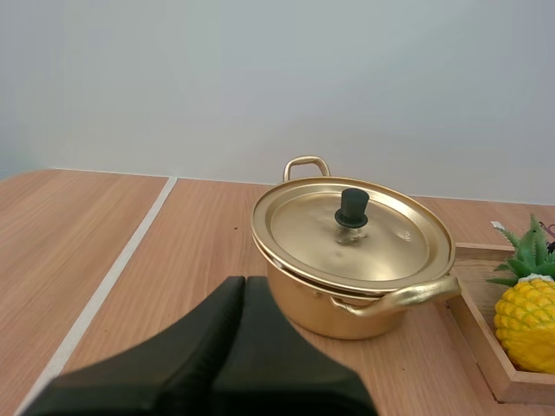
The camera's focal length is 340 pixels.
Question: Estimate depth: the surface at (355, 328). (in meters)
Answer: 0.256

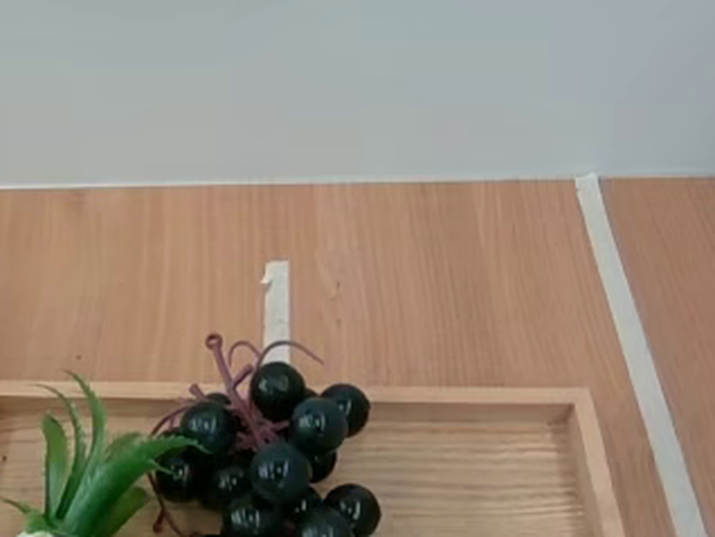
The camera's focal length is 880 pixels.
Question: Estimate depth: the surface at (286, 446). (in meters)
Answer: 0.295

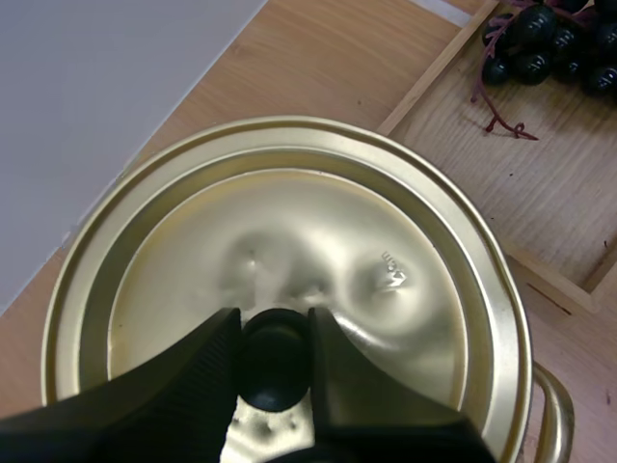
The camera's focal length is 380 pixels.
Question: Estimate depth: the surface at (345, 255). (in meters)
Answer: 0.141

